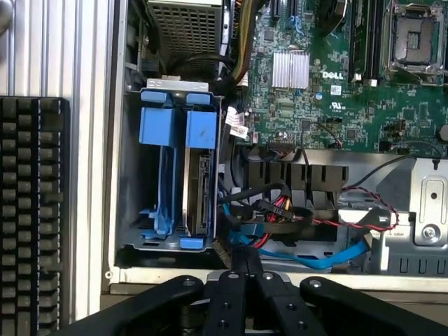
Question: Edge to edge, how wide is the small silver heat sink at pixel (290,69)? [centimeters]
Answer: 4.3

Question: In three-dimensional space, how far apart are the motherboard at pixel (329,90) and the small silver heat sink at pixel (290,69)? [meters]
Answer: 0.057

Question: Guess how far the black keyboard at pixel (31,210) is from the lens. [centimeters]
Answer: 32.4

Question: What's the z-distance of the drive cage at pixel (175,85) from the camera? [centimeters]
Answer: 19.9

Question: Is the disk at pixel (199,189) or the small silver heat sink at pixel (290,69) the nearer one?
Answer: disk

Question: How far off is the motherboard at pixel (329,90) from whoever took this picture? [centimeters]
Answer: 34.3

